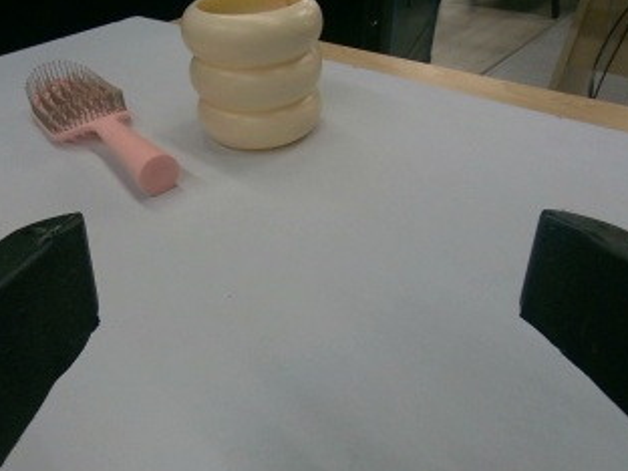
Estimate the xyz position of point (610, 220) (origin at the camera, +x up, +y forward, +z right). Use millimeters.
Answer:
(9, 273, 175)

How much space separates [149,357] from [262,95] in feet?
0.64

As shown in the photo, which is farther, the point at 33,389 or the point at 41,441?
the point at 41,441

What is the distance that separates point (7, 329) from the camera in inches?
2.29

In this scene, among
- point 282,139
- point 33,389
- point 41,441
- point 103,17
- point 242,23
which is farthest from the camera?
point 103,17

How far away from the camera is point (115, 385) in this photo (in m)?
0.19

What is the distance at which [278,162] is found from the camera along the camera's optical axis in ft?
1.08

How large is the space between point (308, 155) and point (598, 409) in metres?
0.23

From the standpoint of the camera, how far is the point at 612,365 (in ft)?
0.25

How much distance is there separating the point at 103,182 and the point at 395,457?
0.27m

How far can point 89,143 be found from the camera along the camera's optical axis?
13.97 inches

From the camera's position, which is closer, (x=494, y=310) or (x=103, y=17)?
(x=494, y=310)

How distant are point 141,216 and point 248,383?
0.481 ft

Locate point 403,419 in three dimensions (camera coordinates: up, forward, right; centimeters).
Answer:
(-7.4, 18.0, 3.6)

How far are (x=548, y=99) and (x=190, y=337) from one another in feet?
1.36

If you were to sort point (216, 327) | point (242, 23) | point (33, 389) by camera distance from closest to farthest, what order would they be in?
point (33, 389)
point (216, 327)
point (242, 23)

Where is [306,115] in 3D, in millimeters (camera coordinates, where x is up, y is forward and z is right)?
(92, 339, -6)

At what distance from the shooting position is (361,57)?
543mm

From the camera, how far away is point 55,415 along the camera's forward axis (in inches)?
7.04

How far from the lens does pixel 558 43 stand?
2.51 m

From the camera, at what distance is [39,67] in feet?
1.63

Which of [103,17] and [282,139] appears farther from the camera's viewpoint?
[103,17]

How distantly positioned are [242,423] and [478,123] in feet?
0.99
